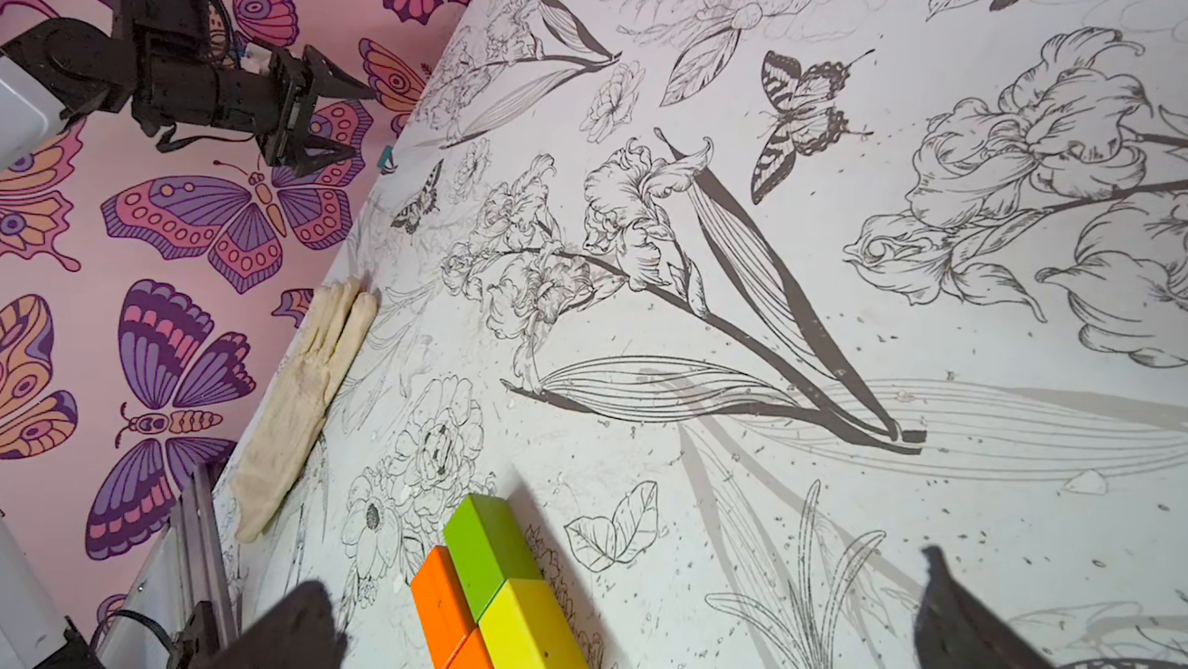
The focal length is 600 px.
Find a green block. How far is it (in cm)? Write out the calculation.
Pixel: (480, 535)
Edge pixels: (454, 565), (522, 534)
Size in the image = √((522 − 454)² + (565 − 534)²) = 75 px
Physical size ≈ 4.1 cm
Distance = focal length × physical size ÷ size in the image = 600 × 4.1 ÷ 75 = 32.8 cm
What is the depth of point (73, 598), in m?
0.713
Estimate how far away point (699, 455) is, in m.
0.297
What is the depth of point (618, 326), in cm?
36.5
